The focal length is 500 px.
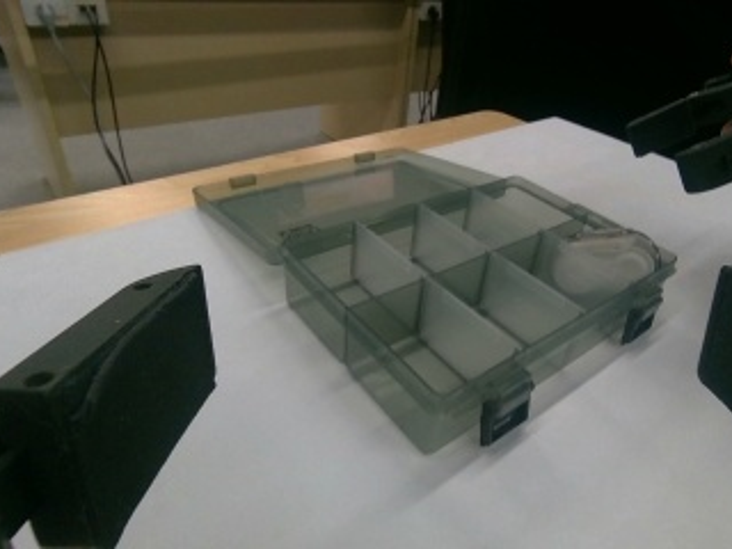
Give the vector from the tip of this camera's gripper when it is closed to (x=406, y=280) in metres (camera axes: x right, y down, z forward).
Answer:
(0.003, -0.003, 0.151)

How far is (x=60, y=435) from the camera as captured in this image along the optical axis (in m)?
0.057

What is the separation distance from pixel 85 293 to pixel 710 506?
328mm

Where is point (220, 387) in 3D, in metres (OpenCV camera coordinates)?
(-0.068, 0.054, 0.240)

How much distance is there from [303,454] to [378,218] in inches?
5.64

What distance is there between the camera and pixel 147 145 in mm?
2121

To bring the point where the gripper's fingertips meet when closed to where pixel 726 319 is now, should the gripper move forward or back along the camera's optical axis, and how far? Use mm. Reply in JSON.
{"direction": "back", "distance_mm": 29}

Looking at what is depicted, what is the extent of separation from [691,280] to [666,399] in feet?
0.427

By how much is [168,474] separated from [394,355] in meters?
0.102

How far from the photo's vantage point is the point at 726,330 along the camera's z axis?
8.3 centimetres

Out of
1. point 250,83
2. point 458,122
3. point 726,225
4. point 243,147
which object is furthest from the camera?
point 243,147

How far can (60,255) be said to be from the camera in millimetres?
318

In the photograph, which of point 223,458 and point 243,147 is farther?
point 243,147

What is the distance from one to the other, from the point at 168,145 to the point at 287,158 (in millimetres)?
1833

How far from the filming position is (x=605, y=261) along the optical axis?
0.909 feet

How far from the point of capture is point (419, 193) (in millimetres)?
408

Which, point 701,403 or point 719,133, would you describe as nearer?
point 701,403

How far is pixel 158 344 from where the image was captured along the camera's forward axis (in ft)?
0.251

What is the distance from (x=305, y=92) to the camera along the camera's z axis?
1.629 meters

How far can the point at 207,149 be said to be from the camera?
2.109 metres

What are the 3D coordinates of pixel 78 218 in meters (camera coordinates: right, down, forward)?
(-0.218, -0.043, 0.392)

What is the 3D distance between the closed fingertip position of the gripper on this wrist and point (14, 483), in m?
0.081

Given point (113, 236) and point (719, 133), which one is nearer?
point (719, 133)

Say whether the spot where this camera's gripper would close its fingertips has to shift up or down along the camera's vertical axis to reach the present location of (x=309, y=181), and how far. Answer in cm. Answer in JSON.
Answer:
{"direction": "up", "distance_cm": 8.2}

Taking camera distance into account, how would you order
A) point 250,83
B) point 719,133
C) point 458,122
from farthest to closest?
point 250,83 → point 458,122 → point 719,133

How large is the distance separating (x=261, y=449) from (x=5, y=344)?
146mm

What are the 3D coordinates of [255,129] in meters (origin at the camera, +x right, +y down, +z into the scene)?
(-0.509, -0.673, 2.330)
